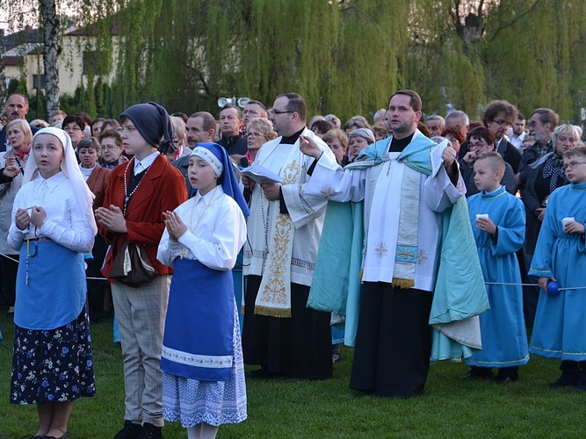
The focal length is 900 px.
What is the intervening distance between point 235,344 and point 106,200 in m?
1.31

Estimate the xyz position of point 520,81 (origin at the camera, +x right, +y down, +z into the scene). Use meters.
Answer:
(6.78, -4.12, 26.68)

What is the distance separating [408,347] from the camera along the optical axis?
6860 millimetres

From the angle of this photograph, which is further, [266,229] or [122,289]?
[266,229]

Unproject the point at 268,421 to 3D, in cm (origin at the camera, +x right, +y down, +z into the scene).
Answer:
(-17, 142, 629)

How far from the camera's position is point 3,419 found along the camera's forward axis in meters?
6.43

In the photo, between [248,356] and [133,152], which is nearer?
[133,152]

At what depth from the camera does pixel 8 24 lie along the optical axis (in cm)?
1896

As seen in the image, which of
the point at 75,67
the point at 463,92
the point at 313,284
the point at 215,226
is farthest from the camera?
the point at 75,67

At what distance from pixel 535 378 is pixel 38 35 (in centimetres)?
1575

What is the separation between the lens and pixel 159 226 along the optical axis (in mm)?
5632

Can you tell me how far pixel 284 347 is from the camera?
7.82m

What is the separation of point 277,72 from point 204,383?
1722 centimetres

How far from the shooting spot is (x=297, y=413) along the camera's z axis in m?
6.49

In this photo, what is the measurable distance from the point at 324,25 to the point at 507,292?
50.4 ft

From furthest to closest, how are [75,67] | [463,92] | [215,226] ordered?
[75,67] > [463,92] > [215,226]

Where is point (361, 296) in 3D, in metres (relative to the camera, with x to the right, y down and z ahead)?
(0.53, 0.60, 6.98)

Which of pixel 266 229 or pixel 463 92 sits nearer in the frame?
pixel 266 229

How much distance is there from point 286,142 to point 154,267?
269 cm

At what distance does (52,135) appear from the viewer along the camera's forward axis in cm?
587

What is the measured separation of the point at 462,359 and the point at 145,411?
380 cm

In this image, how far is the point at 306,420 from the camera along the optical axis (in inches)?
248

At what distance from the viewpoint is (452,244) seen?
677cm
